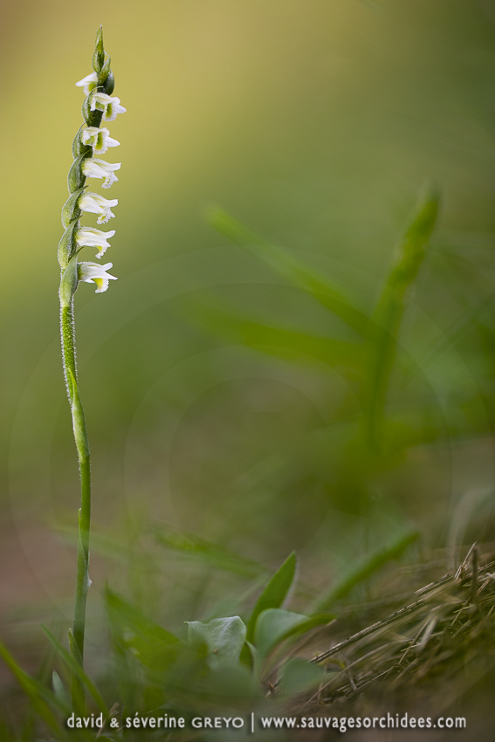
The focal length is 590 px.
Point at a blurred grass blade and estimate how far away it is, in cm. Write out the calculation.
Pixel: (394, 315)
Endpoints: (367, 443), (430, 189)
Apparent span = √((430 - 367)² + (443 - 189)²) = 262 px
Real span ≈ 7.4 cm
Depth = focal length × real span / apparent span = 590 × 7.4 / 262 = 16.7 cm
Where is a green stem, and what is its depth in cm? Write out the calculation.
Pixel: (85, 493)
Endpoints: (71, 301), (81, 706)
Apparent span = √((81 - 71)² + (706 - 301)²) = 405 px
Real span ≈ 8.7 cm
Depth = focal length × real span / apparent span = 590 × 8.7 / 405 = 12.7 cm
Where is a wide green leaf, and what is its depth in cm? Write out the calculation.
Pixel: (273, 592)
Endpoints: (246, 637), (295, 553)
Apparent span = √((295 - 246)² + (637 - 553)²) = 97 px
Real span ≈ 2.1 cm
Depth = focal length × real span / apparent span = 590 × 2.1 / 97 = 12.8 cm
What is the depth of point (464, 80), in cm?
20.5
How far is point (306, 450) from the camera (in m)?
0.20
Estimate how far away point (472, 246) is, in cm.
20.1
